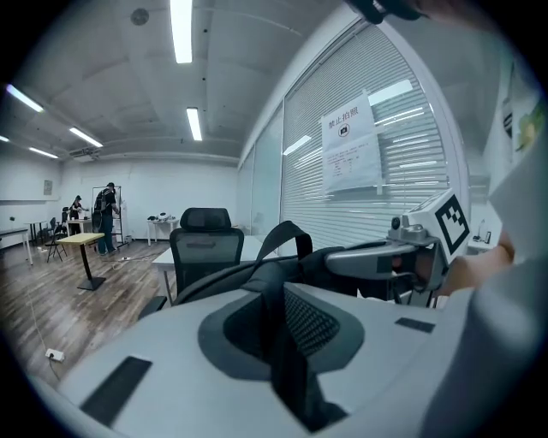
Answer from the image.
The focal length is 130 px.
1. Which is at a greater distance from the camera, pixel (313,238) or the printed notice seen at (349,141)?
pixel (313,238)
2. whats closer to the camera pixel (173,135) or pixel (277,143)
pixel (277,143)
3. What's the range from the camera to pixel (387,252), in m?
about 0.10 m
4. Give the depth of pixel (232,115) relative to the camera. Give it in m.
about 2.67 m
